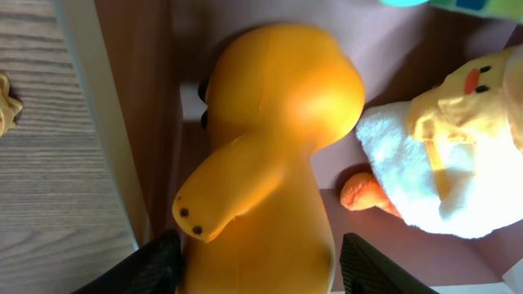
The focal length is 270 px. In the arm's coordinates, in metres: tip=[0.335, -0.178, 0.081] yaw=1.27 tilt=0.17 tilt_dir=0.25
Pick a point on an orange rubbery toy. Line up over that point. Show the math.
Orange rubbery toy: at (286, 97)
Spot straight below the gripper: (249, 124)
Error right in the picture ≈ 0.012 m
Error up in the picture ≈ 0.041 m
Picture right, in the arm's axes = (cos(yaw), sin(yaw)) = (cos(1.27), sin(1.27)) = (0.296, 0.955)
Picture up, in the arm's axes = (-sin(yaw), cos(yaw)) = (-0.955, 0.296)
Move = error right × picture right + error up × picture up = 0.012 × (0.296, 0.955) + 0.041 × (-0.955, 0.296) = (-0.036, 0.024) m
Goal = tip + move = (0.335, -0.178) + (-0.036, 0.024) = (0.299, -0.154) m
Distance to move = √((-0.036)² + 0.024²) = 0.043 m
Lined up already (within 0.02 m)? 0.043 ≥ 0.02, so no
